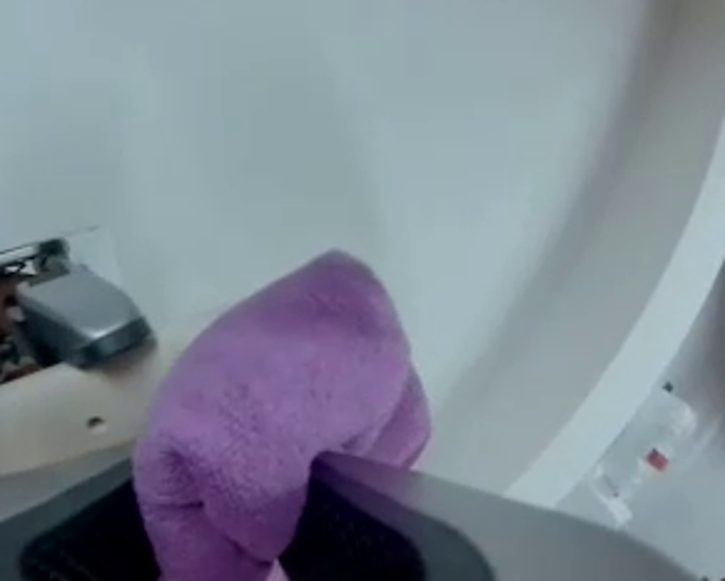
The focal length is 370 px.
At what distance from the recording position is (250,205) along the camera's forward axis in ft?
2.156

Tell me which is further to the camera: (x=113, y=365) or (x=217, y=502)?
(x=113, y=365)

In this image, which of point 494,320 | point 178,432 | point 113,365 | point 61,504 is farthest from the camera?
point 494,320

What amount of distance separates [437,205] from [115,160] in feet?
2.167

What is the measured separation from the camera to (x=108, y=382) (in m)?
0.112

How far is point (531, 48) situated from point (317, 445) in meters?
1.014

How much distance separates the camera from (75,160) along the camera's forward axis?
47.7 cm

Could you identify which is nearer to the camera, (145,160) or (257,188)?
(145,160)

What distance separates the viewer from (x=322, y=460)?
9.3 cm

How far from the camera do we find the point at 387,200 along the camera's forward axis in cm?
78.5

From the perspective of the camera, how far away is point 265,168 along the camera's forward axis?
643 millimetres

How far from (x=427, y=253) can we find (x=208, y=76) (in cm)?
59.4

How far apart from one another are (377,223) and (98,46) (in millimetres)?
620

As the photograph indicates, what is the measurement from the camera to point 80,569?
5.6 centimetres

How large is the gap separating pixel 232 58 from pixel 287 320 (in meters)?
0.620

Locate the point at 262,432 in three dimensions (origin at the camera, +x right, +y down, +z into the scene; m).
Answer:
(-0.022, 0.033, 0.083)

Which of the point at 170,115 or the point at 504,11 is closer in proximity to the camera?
the point at 170,115

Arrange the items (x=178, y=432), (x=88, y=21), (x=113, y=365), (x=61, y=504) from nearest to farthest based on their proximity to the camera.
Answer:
(x=61, y=504) < (x=178, y=432) < (x=113, y=365) < (x=88, y=21)

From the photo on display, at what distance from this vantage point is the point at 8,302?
0.136 m

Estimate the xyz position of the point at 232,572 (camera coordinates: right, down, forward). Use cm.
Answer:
(-3.0, 7.8, 8.6)

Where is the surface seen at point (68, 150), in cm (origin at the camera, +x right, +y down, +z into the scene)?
(-46.9, -23.5, 46.5)

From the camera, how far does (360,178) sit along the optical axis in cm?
73.7

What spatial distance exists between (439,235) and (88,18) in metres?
0.818
